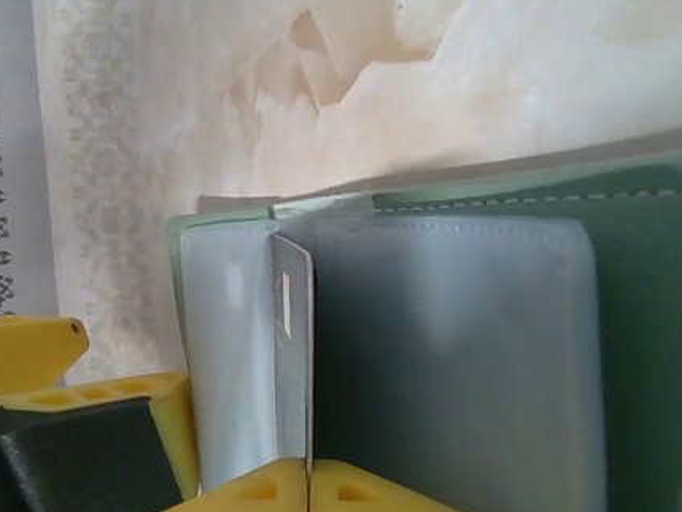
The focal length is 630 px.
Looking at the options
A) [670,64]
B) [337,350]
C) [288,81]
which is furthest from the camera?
[288,81]

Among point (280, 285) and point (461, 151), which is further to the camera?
point (280, 285)

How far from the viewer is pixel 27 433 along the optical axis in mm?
138

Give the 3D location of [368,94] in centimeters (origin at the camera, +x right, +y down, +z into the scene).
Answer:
(0.4, -2.7, 10.7)

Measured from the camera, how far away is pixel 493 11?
0.08m

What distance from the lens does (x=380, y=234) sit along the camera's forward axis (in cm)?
9.7

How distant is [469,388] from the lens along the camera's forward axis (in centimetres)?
8.2

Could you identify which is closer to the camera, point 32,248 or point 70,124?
point 70,124

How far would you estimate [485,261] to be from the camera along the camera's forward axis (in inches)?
3.07

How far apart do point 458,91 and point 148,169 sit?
0.575 feet

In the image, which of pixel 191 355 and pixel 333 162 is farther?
pixel 191 355

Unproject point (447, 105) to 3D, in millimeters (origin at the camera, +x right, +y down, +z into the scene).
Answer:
(15, -21, 90)

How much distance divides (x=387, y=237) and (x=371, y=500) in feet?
0.12

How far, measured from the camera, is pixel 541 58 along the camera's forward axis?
75 millimetres

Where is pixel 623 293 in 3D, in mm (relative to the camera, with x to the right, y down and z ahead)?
(29, 4, 66)

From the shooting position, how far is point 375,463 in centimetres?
10.3

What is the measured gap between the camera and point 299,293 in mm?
112

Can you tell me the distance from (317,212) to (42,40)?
0.48 meters

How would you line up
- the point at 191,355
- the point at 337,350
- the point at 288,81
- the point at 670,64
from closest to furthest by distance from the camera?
the point at 670,64 → the point at 337,350 → the point at 288,81 → the point at 191,355

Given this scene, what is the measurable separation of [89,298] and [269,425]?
293mm

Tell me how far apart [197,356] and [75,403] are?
33 millimetres

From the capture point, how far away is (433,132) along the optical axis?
0.09 m

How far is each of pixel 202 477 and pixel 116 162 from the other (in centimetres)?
16.8
